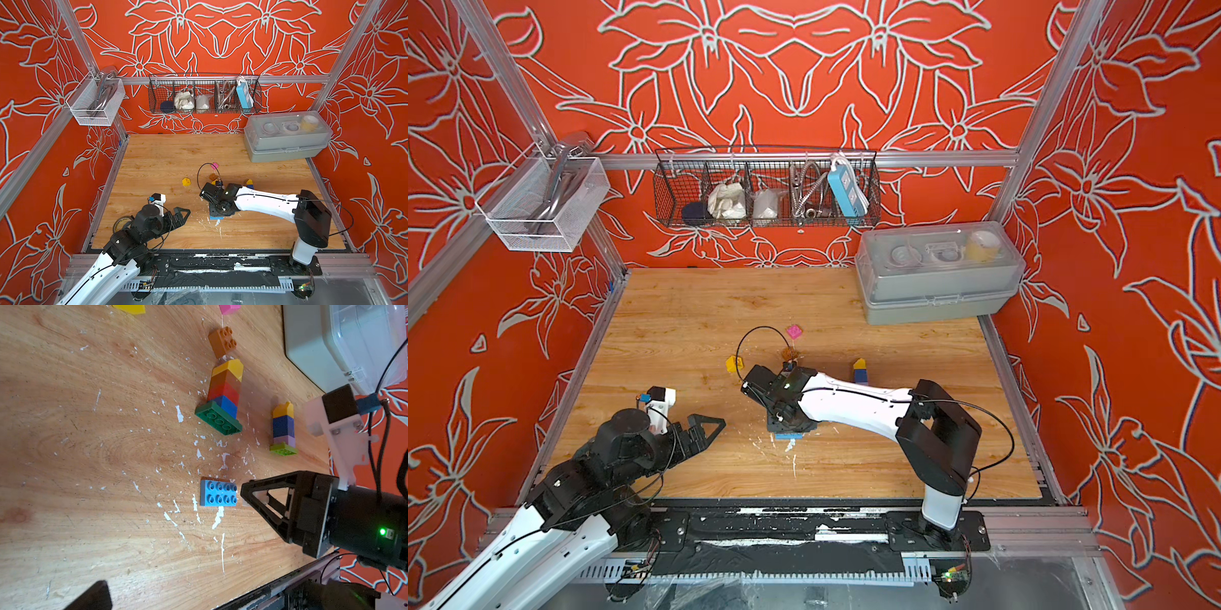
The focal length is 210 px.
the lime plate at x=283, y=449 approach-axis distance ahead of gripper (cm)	33
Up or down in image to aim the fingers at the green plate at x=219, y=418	up
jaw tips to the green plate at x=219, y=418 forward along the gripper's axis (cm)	22
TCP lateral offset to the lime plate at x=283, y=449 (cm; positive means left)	-13
